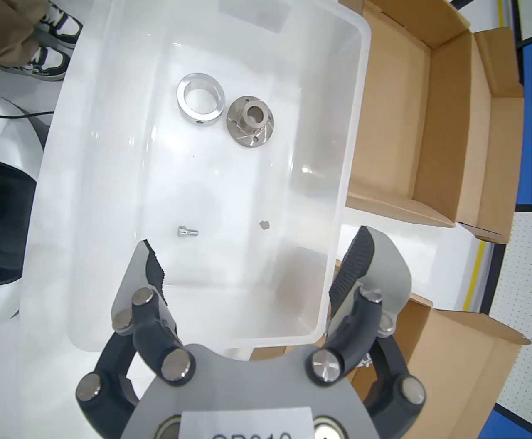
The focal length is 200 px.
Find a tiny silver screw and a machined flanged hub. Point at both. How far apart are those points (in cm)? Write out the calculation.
Tiny silver screw: pixel (187, 232), depth ≈ 23.0 cm
Machined flanged hub: pixel (251, 122), depth ≈ 22.0 cm
Difference across the image ≈ 14.4 cm
Depth difference = 23.0 − 22.0 = 1.0 cm
Total distance = √(difference across the image² + depth difference²) = √(14.4² + 1.0²) = 14.4 cm
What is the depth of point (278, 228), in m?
0.26
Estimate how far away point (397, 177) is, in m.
0.32
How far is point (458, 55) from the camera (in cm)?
28.2
